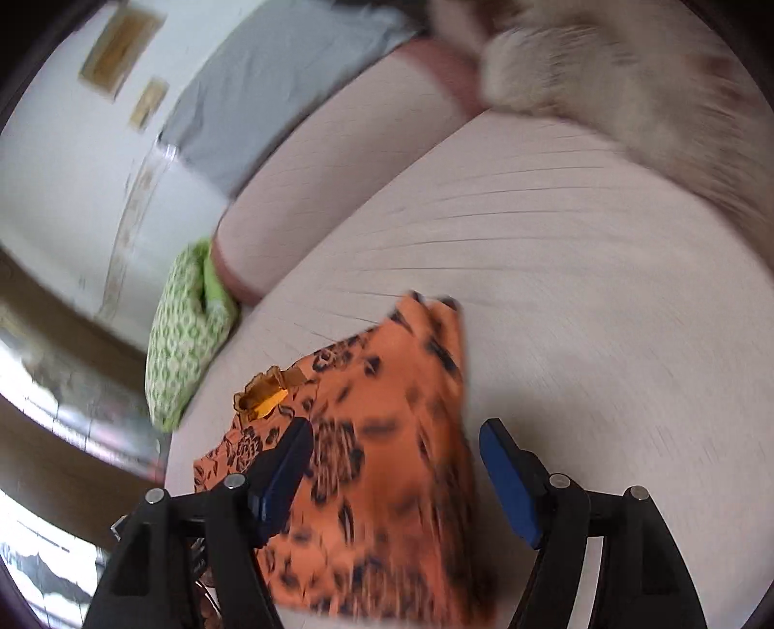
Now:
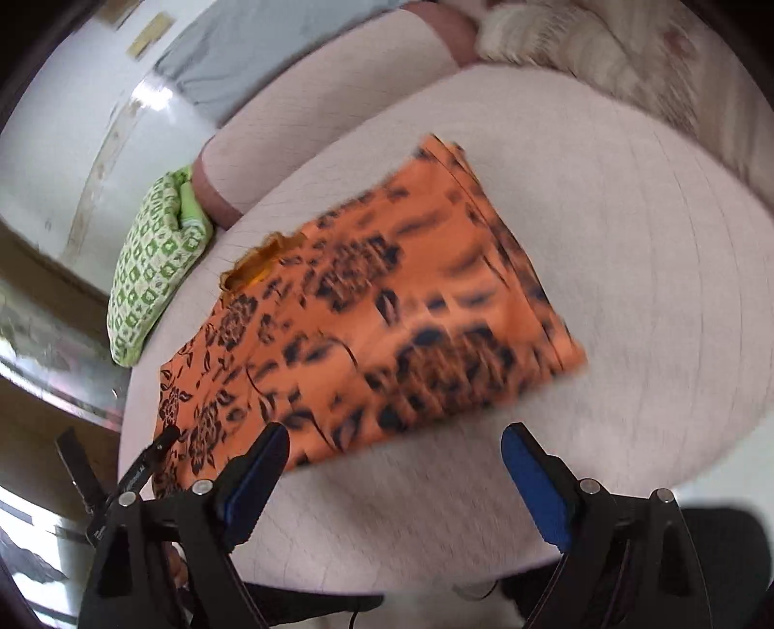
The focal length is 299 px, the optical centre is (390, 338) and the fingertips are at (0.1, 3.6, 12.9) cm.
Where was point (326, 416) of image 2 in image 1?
[307, 589]
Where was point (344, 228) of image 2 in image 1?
[327, 392]
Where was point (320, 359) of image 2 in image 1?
[303, 543]
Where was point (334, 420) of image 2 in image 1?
[312, 596]
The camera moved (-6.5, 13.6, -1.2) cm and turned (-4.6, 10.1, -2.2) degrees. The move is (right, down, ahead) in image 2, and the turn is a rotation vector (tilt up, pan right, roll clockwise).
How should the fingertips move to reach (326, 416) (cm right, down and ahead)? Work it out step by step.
Same point in image 1: (307, 589)
Lens distortion: too large to triangulate
Estimated depth ≈ 18.3 cm
Right of the camera ≈ -4.1 cm
Down from the camera ≈ 5.0 cm
From the fingertips = (right, down, depth) - fingertips = (-4.1, 5.0, 18.3) - (0.1, 3.6, 12.9) = (-4.2, 1.4, 5.4) cm
Between the fingers? no
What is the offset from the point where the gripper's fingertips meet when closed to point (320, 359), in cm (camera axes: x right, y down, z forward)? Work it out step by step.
Same point in image 1: (303, 543)
Lens distortion: too large to triangulate
Estimated depth ≈ 20.9 cm
Right of the camera = (x - centre x) × depth / focal length = (320 - 390) × 20.9 / 299 = -4.9 cm
Down from the camera = (y - centre y) × depth / focal length = (359 - 338) × 20.9 / 299 = 1.5 cm
From the fingertips = (right, down, depth) - fingertips = (-4.9, 1.5, 20.9) - (0.1, 3.6, 12.9) = (-5.0, -2.1, 8.0) cm
Between the fingers? no
